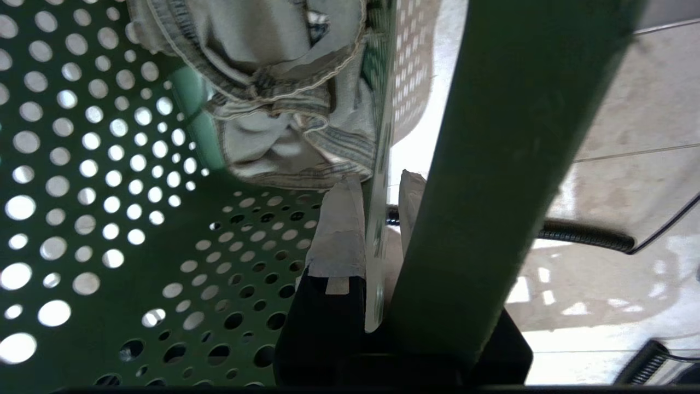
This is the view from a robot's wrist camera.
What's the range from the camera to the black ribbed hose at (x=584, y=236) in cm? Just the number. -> 43.8
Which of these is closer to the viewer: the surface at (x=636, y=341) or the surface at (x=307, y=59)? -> surface at (x=307, y=59)
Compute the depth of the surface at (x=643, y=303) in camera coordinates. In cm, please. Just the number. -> 49.1
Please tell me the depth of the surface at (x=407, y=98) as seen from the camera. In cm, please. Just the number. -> 38.8
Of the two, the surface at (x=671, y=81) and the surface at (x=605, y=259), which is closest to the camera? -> surface at (x=671, y=81)
